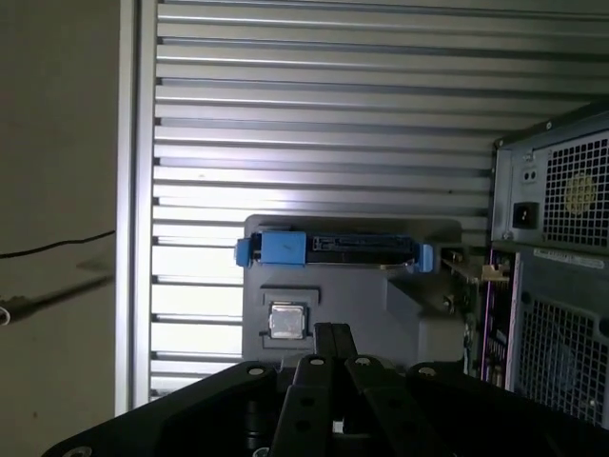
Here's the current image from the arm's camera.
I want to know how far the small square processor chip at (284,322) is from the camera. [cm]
Its depth is about 36.4 centimetres.

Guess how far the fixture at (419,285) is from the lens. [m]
Roughly 0.374 metres from the viewpoint.

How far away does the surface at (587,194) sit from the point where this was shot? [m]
I'd estimate 0.265 metres.

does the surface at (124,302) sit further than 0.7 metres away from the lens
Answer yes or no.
No.

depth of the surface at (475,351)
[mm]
The camera is 388 millimetres from the surface at (475,351).

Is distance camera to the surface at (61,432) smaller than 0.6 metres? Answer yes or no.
No.

